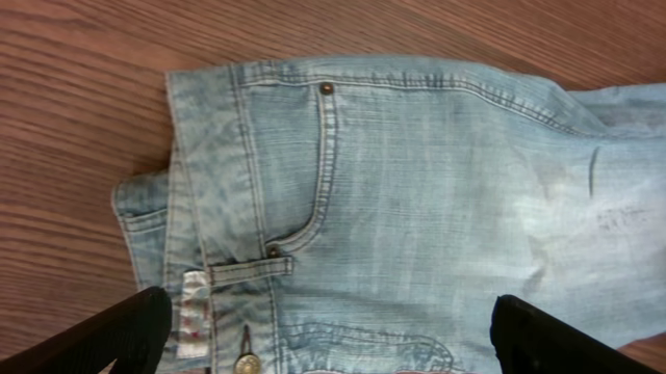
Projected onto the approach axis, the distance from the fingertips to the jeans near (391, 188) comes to 0.139 m.
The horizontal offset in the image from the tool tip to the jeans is 0.040 m right.
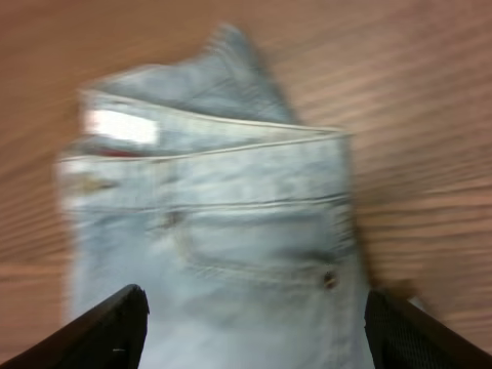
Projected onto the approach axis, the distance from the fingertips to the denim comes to 0.133 m.
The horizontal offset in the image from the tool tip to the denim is 0.033 m left.
